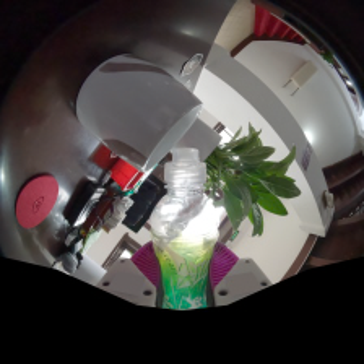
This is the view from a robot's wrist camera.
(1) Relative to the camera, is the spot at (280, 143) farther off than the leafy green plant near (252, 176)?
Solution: Yep.
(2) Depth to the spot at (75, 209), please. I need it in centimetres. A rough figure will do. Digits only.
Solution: 21
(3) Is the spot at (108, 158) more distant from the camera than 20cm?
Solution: Yep.
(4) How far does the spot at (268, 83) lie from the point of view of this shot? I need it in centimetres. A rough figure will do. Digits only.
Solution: 186
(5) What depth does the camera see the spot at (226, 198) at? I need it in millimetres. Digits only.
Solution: 412
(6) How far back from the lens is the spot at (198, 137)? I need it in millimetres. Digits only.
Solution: 397
